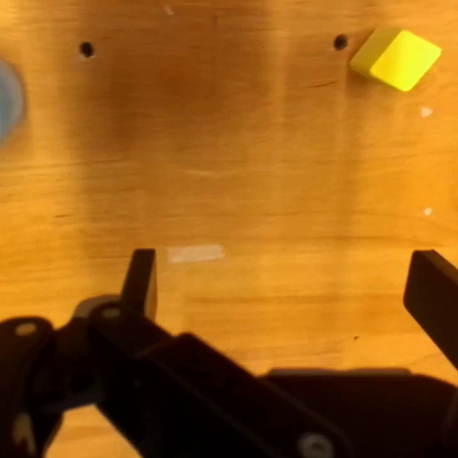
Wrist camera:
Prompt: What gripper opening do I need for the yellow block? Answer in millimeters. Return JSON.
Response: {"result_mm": 40}

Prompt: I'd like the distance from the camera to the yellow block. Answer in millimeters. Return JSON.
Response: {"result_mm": 267}

